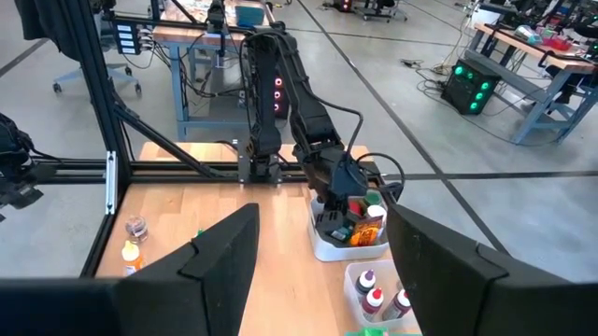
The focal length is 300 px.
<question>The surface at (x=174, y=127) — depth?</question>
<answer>approx. 2.4 m</answer>
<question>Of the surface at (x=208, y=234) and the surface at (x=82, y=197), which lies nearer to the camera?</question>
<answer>the surface at (x=208, y=234)</answer>
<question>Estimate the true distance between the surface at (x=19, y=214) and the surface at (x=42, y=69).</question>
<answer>approx. 1.9 m</answer>
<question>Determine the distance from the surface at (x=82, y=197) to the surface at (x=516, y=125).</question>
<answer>approx. 4.2 m</answer>
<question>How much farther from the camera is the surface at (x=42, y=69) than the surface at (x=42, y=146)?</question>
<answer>approx. 0.8 m</answer>
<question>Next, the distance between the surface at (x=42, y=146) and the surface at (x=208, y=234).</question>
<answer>approx. 2.6 m</answer>
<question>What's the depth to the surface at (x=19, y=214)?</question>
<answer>approx. 1.6 m</answer>
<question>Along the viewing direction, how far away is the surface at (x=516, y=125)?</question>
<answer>approx. 3.4 m</answer>
